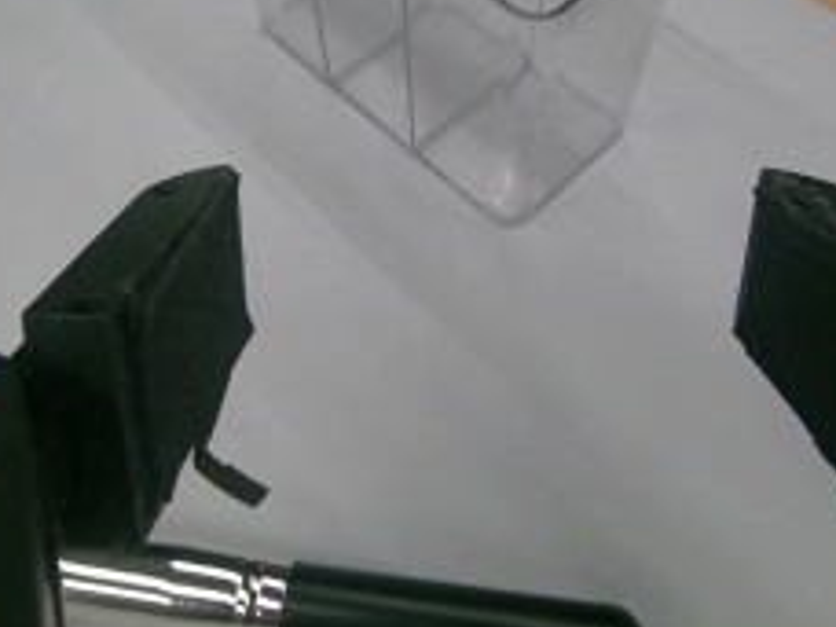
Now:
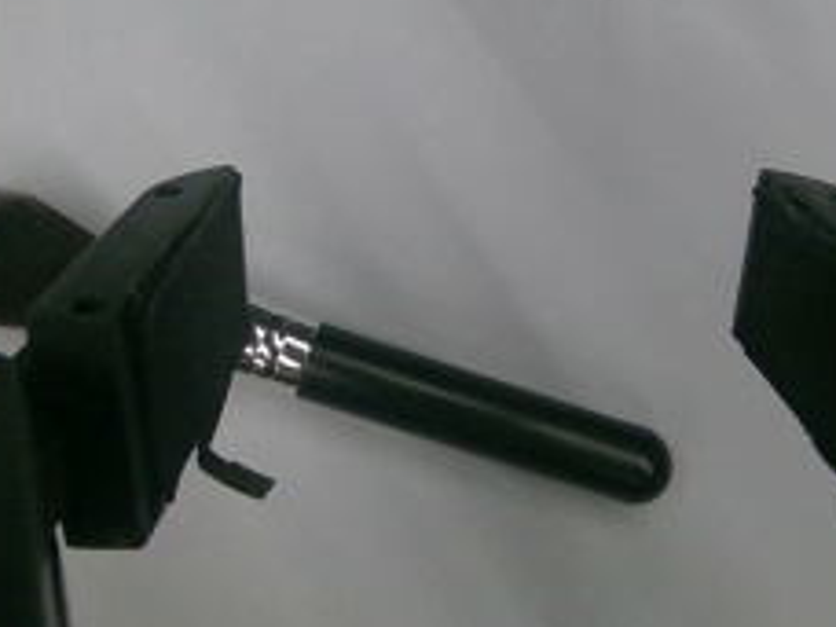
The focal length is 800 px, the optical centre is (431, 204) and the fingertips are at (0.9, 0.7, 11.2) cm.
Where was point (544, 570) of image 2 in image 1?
out of view
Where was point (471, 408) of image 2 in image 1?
[443, 616]
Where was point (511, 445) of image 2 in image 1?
out of view
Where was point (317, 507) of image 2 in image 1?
out of view
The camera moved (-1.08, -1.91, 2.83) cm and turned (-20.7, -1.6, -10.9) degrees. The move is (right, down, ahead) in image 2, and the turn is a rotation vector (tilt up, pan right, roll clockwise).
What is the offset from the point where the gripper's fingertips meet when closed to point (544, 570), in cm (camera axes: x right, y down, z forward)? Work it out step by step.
Match in image 1: out of view, so can't triangulate
Depth by eye ≈ 17.2 cm
Right of the camera = (x - centre x) * depth / focal length = (544 - 431) * 17.2 / 800 = 2.4 cm
Down from the camera = (y - centre y) * depth / focal length = (570 - 204) * 17.2 / 800 = 7.9 cm
From the fingertips = (right, down, depth) - fingertips = (2.4, 7.9, 17.2) - (0.9, 0.7, 11.2) = (1.5, 7.2, 6.0) cm
Would the fingertips close on that exact spot? no
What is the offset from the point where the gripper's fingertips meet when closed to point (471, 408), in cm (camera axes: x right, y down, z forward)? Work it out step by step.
Match in image 1: (443, 616)
Lens distortion: small
With the camera's turn undone = (443, 616) rotated by (20.7, 1.6, 10.9) degrees = (419, 295)
Disparity in y = 295 - 408 = -113 px
Pixels from centre = 295 - 204 = 91 px
Depth = (focal length * move down - pixels from centre * move ahead) / disparity = (800 * (-1.91) - 91 * 2.83) / (-113) = (-1528 - 257.53) / (-113) = -1785.53 / (-113) = 15.8 cm
Right of the camera = (x - centre x) * depth / focal length = (471 - 431) * 15.8 / 800 = 0.8 cm
Down from the camera = (y - centre y) * depth / focal length = (408 - 204) * 15.8 / 800 = 4.0 cm
From the fingertips = (right, down, depth) - fingertips = (0.8, 4.0, 15.8) - (0.9, 0.7, 11.2) = (-0.1, 3.3, 4.6) cm
Would the fingertips close on that exact spot? no
